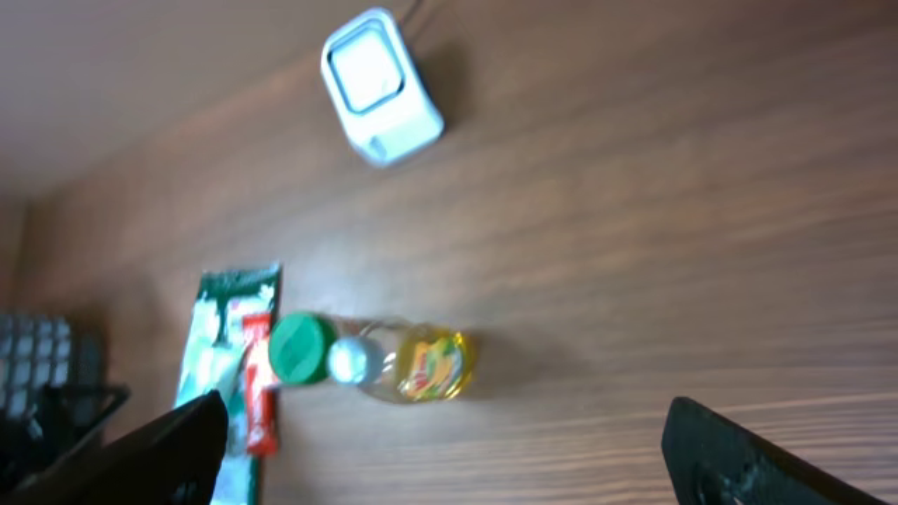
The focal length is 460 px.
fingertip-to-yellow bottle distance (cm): 22.9
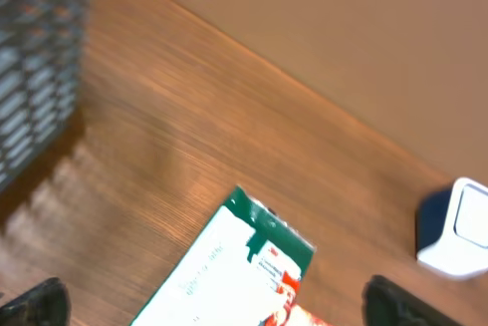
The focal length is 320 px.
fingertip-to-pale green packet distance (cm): 31.9
